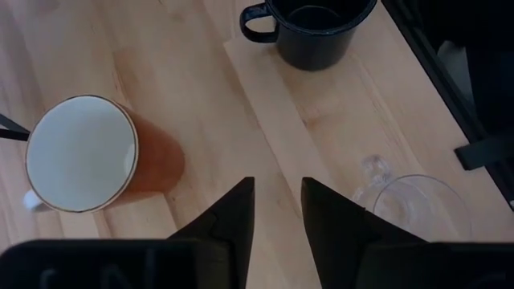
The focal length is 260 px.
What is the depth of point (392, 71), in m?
0.299
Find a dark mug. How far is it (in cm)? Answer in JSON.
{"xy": [316, 24], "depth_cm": 31.6}
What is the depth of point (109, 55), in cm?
34.3
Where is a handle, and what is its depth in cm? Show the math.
Pixel: (34, 205)
Endpoints: (25, 195), (41, 211)
Size in pixels = sqrt((41 - 25)^2 + (211 - 195)^2) = 23 px
Physical size ≈ 1.9 cm
Depth = focal length * physical size / size in pixels = 260 * 1.9 / 23 = 21.5 cm
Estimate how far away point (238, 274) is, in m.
0.067
